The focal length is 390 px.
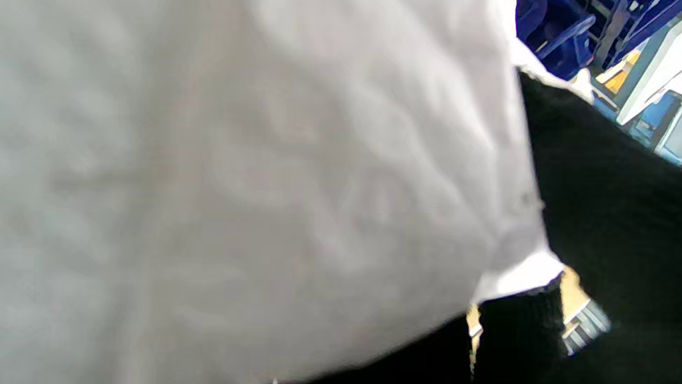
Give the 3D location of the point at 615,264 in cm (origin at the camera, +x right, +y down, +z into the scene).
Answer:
(4.4, 1.2, 5.7)

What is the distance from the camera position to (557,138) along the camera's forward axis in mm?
68

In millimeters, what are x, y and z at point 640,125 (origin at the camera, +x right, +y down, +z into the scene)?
(420, -94, 490)

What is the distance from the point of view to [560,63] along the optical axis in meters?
0.310

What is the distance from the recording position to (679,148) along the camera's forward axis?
1.535 ft

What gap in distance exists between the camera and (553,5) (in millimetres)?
233

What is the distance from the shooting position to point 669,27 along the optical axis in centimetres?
53.7

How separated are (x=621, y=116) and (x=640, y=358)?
591 millimetres

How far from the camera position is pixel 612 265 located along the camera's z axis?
2.24 inches

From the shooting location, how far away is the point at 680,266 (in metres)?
0.050

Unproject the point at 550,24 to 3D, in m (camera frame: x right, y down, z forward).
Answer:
(0.137, -0.110, 0.237)

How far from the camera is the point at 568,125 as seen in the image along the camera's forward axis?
0.068 m

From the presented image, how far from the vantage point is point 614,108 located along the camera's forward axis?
506mm
